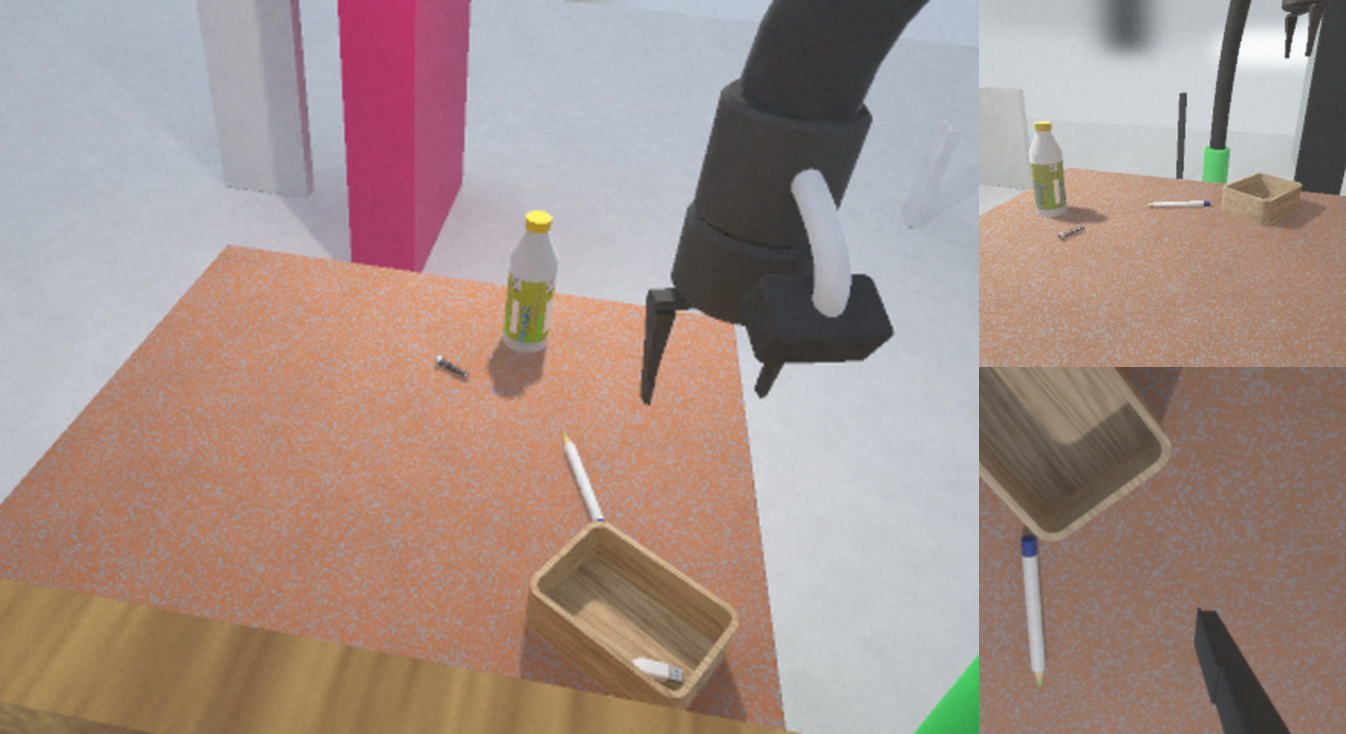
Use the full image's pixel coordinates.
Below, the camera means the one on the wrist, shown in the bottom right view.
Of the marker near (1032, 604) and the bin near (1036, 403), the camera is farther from the marker.
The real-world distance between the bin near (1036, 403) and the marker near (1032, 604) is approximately 157 mm.
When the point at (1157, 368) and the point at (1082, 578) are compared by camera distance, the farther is the point at (1082, 578).
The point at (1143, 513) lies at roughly 446 mm from the camera.
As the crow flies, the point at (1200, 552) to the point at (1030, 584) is 133 mm.
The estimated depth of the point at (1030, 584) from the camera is 448 mm.
